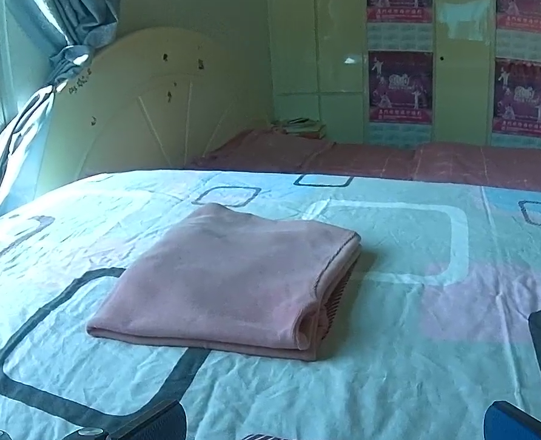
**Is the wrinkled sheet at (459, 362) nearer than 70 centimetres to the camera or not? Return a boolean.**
true

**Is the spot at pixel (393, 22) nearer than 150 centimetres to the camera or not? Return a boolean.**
false

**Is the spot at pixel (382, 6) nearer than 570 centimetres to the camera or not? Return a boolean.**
true

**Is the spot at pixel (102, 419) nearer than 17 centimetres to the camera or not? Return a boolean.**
false

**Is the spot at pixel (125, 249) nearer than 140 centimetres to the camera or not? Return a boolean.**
true

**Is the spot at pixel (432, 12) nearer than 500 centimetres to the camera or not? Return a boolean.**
true

